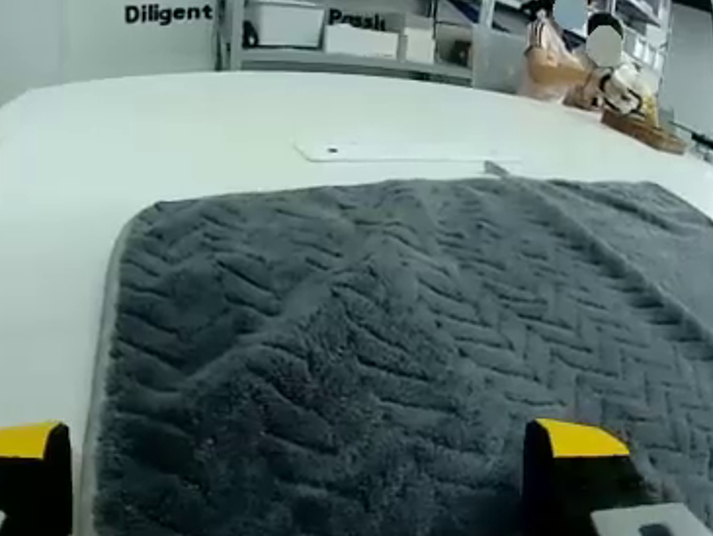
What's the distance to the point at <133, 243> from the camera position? It's 8.0 in away.
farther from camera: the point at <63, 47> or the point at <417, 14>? It would be the point at <417, 14>.
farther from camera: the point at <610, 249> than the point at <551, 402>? yes
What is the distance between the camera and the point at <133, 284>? That's 6.8 in.
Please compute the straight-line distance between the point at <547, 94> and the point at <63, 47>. I get 98.8 in.
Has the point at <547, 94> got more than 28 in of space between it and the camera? yes
